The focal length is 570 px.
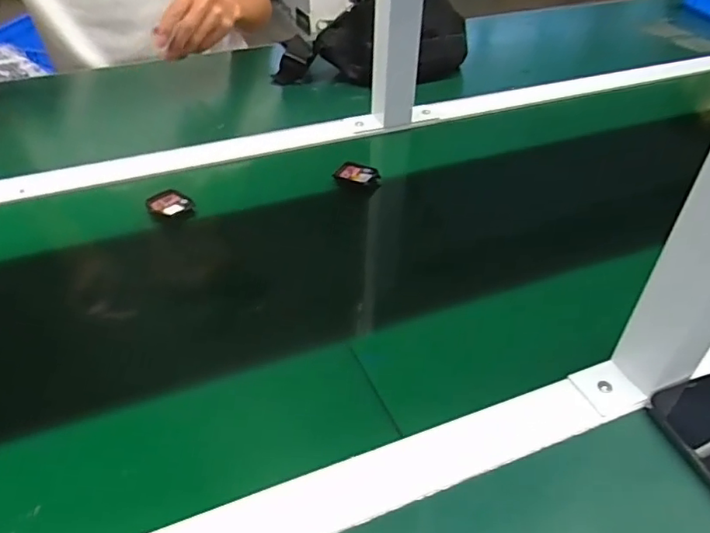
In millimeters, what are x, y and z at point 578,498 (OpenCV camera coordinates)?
(144, 149, 369)

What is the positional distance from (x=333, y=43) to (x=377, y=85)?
0.127m

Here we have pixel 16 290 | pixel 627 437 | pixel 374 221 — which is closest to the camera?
pixel 627 437

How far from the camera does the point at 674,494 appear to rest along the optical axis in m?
0.356

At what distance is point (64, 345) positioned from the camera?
118.7 centimetres

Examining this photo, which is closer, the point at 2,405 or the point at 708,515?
the point at 708,515

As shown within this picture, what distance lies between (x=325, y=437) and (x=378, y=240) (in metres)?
0.475

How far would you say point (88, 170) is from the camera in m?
0.625

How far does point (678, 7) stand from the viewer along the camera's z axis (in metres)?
1.062

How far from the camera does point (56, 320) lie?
3.901 ft

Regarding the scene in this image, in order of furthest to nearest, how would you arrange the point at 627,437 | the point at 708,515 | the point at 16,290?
the point at 16,290
the point at 627,437
the point at 708,515

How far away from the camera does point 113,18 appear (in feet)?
2.772

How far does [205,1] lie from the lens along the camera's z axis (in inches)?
28.38

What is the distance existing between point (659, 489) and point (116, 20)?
88.9cm

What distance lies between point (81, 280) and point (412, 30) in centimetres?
67.0

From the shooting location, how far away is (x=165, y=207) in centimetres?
57.0

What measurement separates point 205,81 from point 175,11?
0.603 feet

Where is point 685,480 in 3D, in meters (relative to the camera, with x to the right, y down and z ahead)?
(0.208, 0.135, 0.361)

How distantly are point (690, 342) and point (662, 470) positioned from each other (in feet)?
0.280

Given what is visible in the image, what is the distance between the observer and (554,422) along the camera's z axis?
0.412 m

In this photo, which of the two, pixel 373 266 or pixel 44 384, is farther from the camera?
pixel 44 384

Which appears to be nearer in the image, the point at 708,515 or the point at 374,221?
the point at 708,515

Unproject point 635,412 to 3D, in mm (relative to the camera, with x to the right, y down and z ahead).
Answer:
(196, 102, 400)
